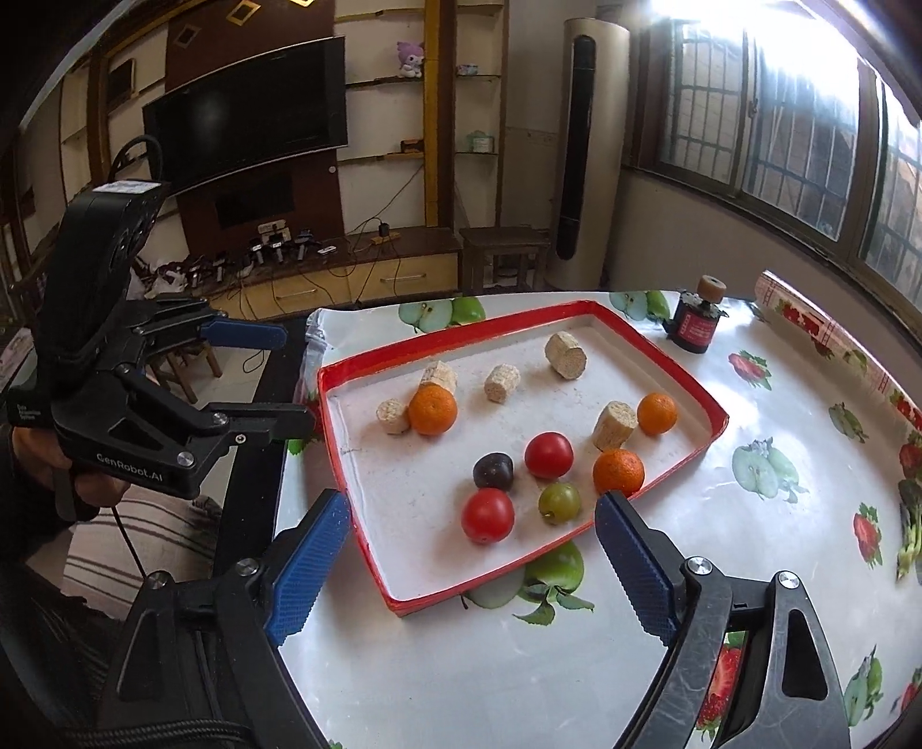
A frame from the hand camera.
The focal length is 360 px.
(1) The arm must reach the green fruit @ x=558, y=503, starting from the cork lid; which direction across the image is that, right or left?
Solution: left
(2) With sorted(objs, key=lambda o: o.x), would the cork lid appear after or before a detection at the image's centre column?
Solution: after
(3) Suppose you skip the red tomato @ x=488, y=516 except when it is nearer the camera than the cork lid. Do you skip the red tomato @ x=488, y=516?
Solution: no
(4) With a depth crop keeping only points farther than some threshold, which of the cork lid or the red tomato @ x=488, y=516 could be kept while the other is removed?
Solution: the cork lid
